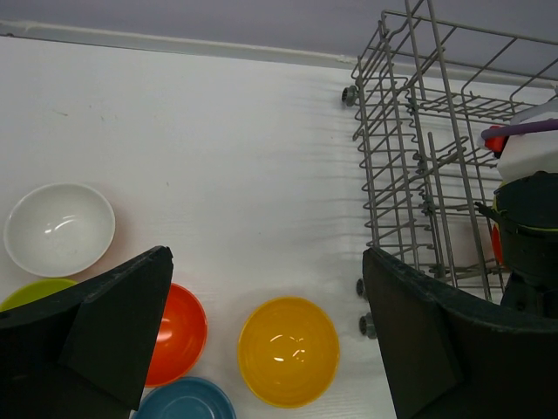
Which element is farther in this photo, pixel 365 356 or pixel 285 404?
pixel 365 356

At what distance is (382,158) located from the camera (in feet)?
1.87

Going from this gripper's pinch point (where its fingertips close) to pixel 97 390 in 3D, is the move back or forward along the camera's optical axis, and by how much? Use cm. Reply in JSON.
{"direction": "back", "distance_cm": 6.0}

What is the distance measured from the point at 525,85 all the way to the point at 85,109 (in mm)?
800

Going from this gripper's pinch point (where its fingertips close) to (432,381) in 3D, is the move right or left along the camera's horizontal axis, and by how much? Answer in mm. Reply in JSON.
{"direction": "right", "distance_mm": 43}

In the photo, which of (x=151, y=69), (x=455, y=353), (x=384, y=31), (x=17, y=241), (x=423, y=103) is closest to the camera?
(x=455, y=353)

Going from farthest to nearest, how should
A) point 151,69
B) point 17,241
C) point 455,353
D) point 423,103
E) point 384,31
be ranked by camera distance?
point 423,103 → point 151,69 → point 384,31 → point 17,241 → point 455,353

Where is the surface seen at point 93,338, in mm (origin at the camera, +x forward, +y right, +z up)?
(88, -49, -32)

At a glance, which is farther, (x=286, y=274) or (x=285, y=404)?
(x=286, y=274)

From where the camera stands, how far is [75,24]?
545 mm

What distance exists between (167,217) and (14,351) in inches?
16.95

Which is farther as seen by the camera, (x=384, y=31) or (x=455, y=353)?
(x=384, y=31)

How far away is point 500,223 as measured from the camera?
0.780 feet

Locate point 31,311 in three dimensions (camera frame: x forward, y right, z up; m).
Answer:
(0.078, -0.057, -0.022)

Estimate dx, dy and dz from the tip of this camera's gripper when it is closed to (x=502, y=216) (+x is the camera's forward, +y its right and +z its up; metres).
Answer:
(0.084, 0.158, 0.015)

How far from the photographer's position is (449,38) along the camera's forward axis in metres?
0.60

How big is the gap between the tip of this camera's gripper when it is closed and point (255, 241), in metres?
0.34

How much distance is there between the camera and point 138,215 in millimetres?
471

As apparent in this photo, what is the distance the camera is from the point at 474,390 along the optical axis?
0.07 m

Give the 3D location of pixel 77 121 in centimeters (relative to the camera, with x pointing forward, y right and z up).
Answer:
(49.6, -30.0, 13.6)

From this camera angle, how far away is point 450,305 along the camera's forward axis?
80 mm

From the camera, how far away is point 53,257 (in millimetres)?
416

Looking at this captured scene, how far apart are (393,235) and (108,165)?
0.43 metres

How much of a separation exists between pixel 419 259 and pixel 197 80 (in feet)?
1.50

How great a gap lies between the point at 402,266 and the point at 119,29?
627mm

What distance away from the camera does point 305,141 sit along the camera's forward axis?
22.20 inches

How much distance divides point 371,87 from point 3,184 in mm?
584
